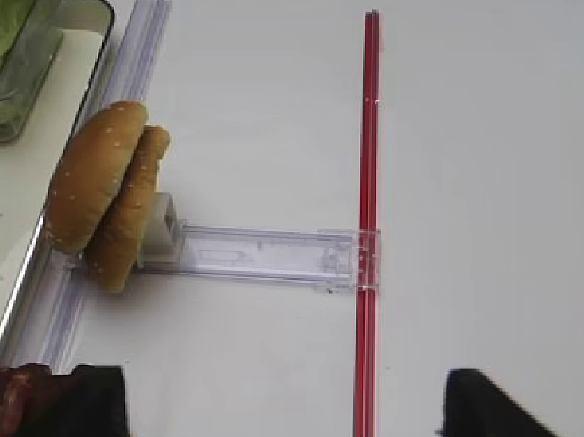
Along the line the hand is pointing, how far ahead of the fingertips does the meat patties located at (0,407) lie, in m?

0.145

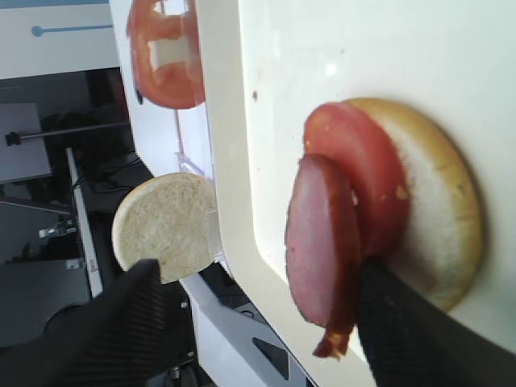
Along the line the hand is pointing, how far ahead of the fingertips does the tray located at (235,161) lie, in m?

0.159

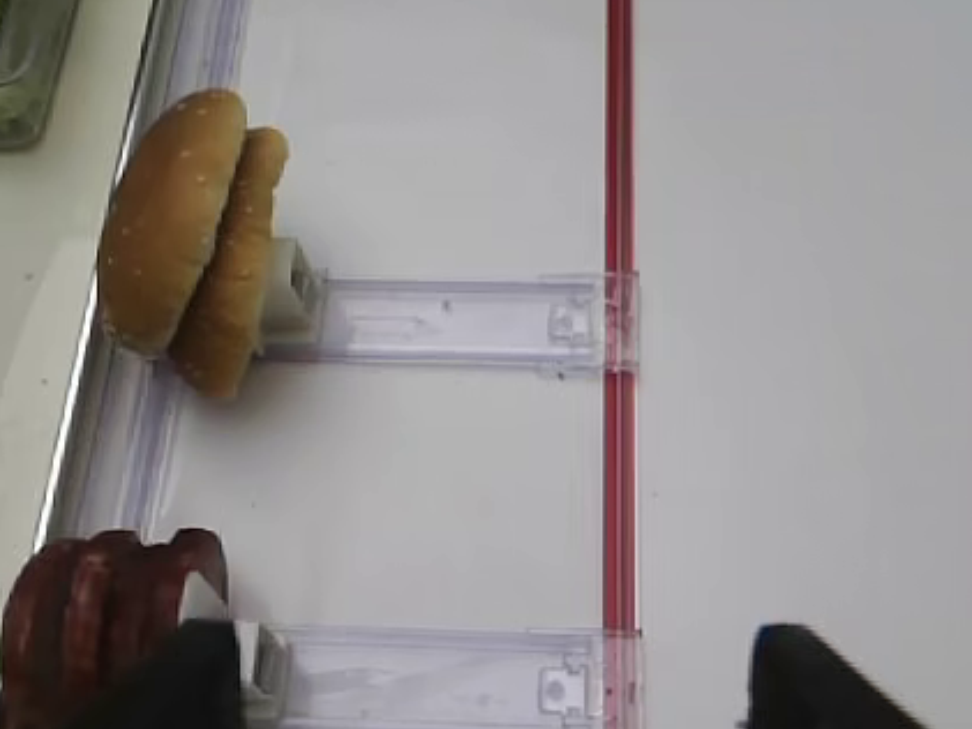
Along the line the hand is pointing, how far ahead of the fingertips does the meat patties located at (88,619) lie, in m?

0.165

